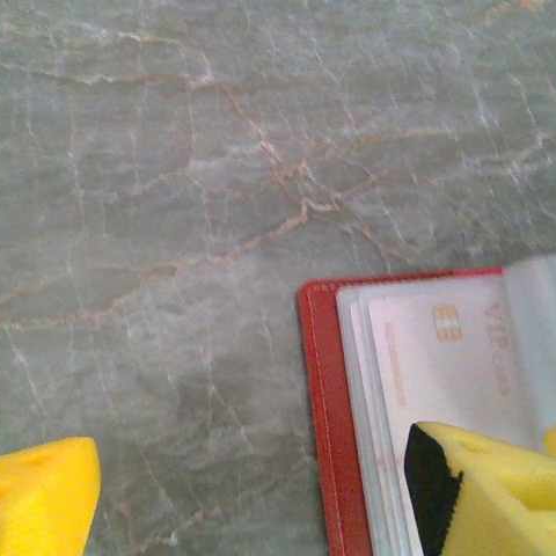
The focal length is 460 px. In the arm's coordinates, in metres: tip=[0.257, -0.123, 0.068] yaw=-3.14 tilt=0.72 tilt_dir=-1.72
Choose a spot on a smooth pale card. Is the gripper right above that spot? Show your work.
Smooth pale card: pixel (448, 349)
Spot straight below the gripper: (230, 430)
Offset right in the picture ≈ 0.073 m
Offset up in the picture ≈ 0.026 m
Picture right, in the arm's axes = (cos(yaw), sin(yaw)) = (cos(-3.14), sin(-3.14)) = (-1.000, -0.002)
Picture up, in the arm's axes = (-sin(yaw), cos(yaw)) = (0.002, -1.000)
Move = offset right × picture right + offset up × picture up = 0.073 × (-1.000, -0.002) + 0.026 × (0.002, -1.000) = (-0.073, -0.026) m
Target = tip + move = (0.257, -0.123) + (-0.073, -0.026) = (0.184, -0.149) m
Length of the move = √((-0.073)² + (-0.026)²) = 0.077 m
Lined up (within 0.02 m)? 0.077 ≥ 0.02, so no
